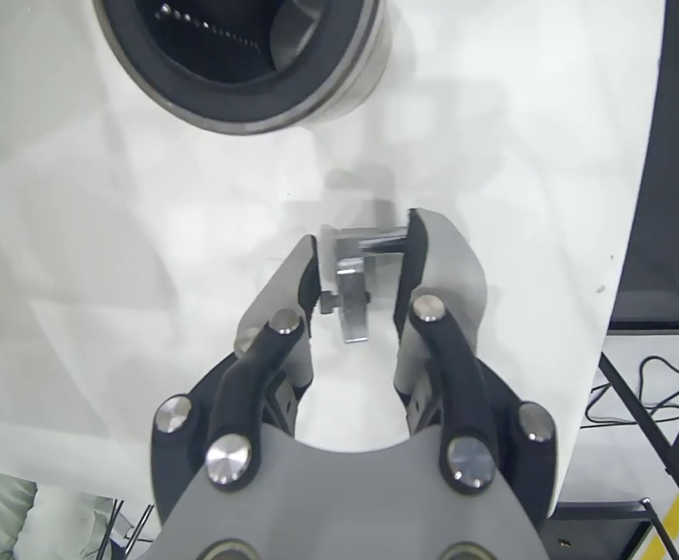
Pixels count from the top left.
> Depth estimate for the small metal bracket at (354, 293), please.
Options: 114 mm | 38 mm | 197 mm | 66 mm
114 mm
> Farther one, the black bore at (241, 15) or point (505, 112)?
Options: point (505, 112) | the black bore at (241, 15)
point (505, 112)
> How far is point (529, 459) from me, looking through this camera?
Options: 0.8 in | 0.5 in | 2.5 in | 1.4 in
2.5 in
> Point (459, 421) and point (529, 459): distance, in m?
0.017 m
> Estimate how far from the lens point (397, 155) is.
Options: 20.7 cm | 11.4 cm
11.4 cm
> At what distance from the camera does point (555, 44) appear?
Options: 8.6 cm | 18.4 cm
8.6 cm
